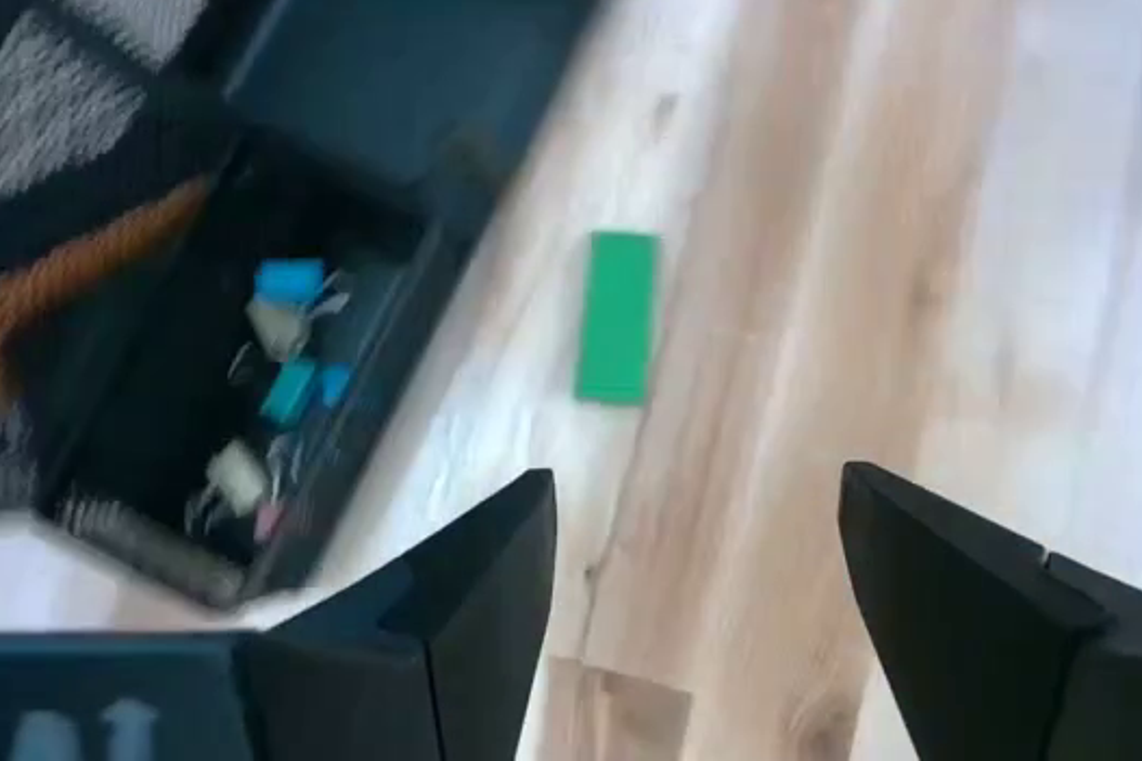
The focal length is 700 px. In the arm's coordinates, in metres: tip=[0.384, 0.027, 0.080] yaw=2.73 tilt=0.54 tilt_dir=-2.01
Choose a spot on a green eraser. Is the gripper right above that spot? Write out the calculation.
Green eraser: at (616, 315)
Spot straight below the gripper: (672, 506)
Error right in the picture ≈ -0.015 m
Error up in the picture ≈ 0.052 m
Picture right, in the arm's axes = (cos(yaw), sin(yaw)) = (cos(2.73), sin(2.73)) = (-0.916, 0.400)
Picture up, in the arm's axes = (-sin(yaw), cos(yaw)) = (-0.400, -0.916)
Move = error right · picture right + error up · picture up = -0.015 · (-0.916, 0.400) + 0.052 · (-0.400, -0.916) = (-0.007, -0.054) m
New position = tip + move = (0.384, 0.027) + (-0.007, -0.054) = (0.377, -0.027) m
Length of the move = √((-0.007)² + (-0.054)²) = 0.054 m
Lined up (within 0.02 m)? 0.054 ≥ 0.02, so no
